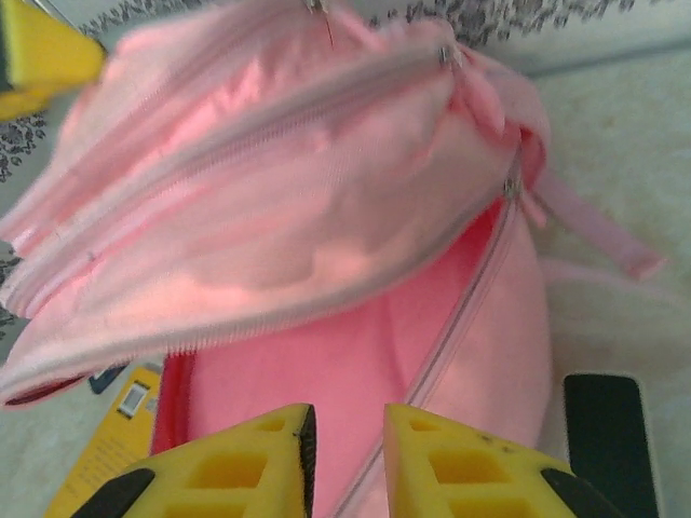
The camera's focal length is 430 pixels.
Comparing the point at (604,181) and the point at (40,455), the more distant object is the point at (40,455).
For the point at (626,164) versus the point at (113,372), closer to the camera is the point at (626,164).
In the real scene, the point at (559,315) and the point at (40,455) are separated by 600 millimeters, point to point.
